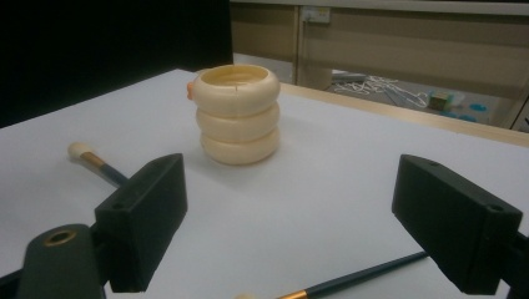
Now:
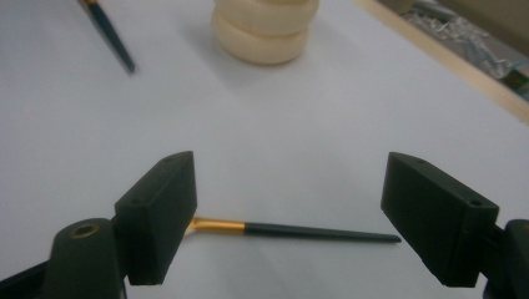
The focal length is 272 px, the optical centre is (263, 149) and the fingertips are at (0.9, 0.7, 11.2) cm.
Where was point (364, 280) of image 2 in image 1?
out of view
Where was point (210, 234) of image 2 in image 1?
out of view
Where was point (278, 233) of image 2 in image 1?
[334, 287]
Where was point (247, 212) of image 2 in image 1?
[299, 280]
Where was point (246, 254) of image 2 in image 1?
out of view
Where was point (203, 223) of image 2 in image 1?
out of view
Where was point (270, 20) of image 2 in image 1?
[250, 129]
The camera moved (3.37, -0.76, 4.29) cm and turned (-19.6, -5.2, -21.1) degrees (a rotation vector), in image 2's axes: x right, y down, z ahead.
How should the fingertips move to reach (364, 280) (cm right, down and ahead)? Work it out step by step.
Same point in image 1: out of view, so can't triangulate
Estimated depth ≈ 17.0 cm
Right of the camera = (x − centre x) × depth / focal length = (364 − 263) × 17.0 / 272 = 6.3 cm
Down from the camera = (y − centre y) × depth / focal length = (280 − 149) × 17.0 / 272 = 8.2 cm
Offset = (right, down, depth) − fingertips = (6.3, 8.2, 17.0) − (0.9, 0.7, 11.2) = (5.4, 7.5, 5.8) cm
Between the fingers? no
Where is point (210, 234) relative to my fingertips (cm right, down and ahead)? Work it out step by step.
Same point in image 1: out of view, so can't triangulate
Estimated depth ≈ 17.0 cm
Right of the camera = (x − centre x) × depth / focal length = (210 − 263) × 17.0 / 272 = -3.3 cm
Down from the camera = (y − centre y) × depth / focal length = (234 − 149) × 17.0 / 272 = 5.3 cm
Offset = (right, down, depth) − fingertips = (-3.3, 5.3, 17.0) − (0.9, 0.7, 11.2) = (-4.2, 4.6, 5.8) cm
Between the fingers? no
